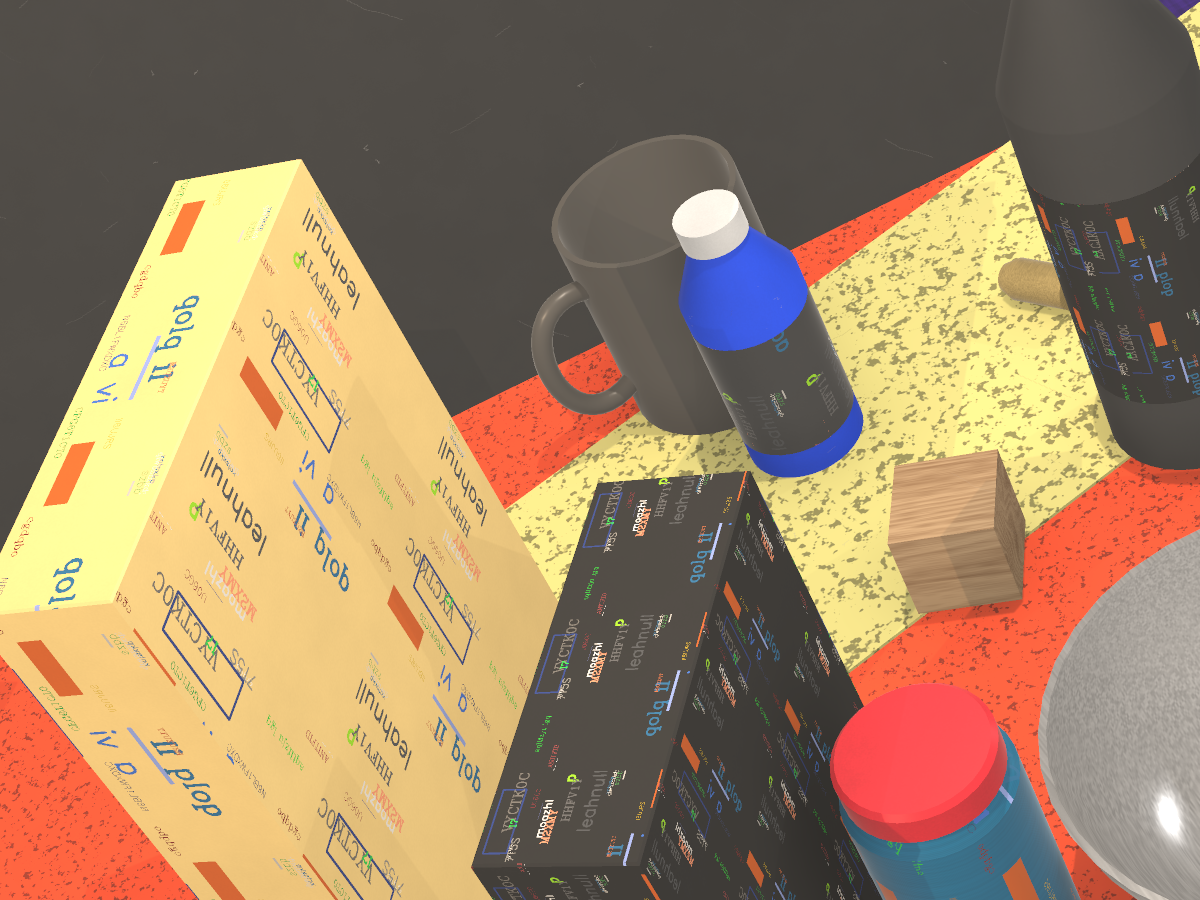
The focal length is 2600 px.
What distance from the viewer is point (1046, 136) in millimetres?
978

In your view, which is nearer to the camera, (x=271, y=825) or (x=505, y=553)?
(x=271, y=825)

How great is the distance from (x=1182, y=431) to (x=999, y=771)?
0.869 feet

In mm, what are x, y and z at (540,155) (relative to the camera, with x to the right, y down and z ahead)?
(-37, -184, 1627)

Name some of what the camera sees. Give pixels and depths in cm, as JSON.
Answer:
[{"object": "box", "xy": [678, 716], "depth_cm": 80.8}, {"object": "block", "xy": [957, 532], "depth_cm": 105.0}]

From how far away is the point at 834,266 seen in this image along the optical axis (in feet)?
4.165

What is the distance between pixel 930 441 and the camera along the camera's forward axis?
1.157 metres

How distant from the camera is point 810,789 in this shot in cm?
90.2

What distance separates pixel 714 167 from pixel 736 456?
0.438 ft

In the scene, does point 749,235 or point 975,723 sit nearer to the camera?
point 975,723

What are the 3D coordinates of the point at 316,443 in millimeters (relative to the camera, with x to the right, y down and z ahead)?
(-99, -2, 910)

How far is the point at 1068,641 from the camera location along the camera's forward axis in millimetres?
965

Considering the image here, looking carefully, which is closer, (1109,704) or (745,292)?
(1109,704)

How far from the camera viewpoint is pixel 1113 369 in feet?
3.486

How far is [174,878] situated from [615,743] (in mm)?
398

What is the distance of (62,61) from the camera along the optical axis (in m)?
1.506

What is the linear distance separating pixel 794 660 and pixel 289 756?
176 millimetres

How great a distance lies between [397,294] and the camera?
1661mm
